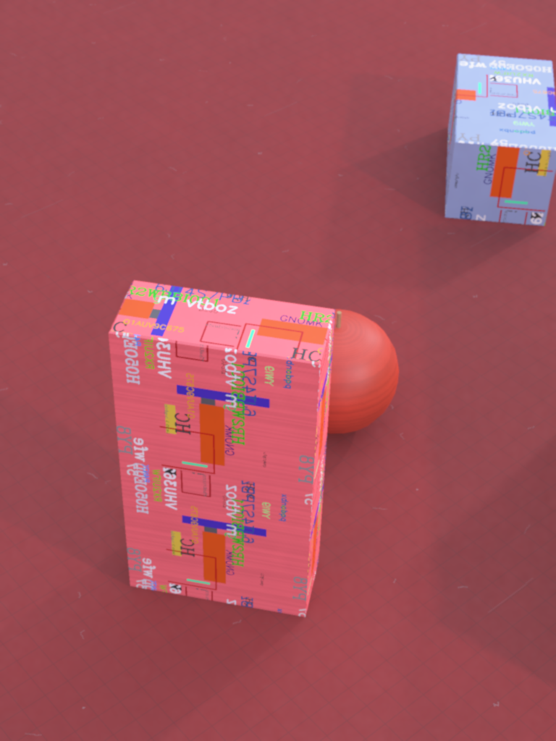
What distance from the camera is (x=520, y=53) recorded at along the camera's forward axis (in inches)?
42.74

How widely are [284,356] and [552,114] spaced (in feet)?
1.441

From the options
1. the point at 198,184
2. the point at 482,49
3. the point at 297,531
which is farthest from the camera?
the point at 482,49

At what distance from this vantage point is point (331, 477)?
2.341 feet

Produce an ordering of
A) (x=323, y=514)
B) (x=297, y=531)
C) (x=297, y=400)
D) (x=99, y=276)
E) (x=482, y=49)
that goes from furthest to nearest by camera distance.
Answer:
1. (x=482, y=49)
2. (x=99, y=276)
3. (x=323, y=514)
4. (x=297, y=531)
5. (x=297, y=400)

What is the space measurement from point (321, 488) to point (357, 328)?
12.2 cm

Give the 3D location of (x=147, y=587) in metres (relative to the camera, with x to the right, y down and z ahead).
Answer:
(-0.066, 0.110, 0.651)

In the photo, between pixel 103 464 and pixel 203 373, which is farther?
pixel 103 464

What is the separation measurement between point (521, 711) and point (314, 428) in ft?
0.574

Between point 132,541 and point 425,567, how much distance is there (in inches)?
6.05

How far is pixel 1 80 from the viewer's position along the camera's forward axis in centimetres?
103.2

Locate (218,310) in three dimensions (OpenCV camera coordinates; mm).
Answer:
(-25, -26, 552)

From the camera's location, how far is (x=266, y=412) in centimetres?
55.3

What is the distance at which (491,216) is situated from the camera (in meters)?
0.897

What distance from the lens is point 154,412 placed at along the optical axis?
1.858 feet

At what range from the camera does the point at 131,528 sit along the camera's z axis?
0.623 meters

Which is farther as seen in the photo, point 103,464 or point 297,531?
point 103,464

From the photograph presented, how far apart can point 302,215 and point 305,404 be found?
377 mm

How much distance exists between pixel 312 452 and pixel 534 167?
384mm

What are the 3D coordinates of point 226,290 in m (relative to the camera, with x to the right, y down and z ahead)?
(-0.034, -0.052, 0.836)

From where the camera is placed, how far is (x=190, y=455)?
1.903 ft

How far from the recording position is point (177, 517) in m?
0.610

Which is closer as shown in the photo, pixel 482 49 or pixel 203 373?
pixel 203 373
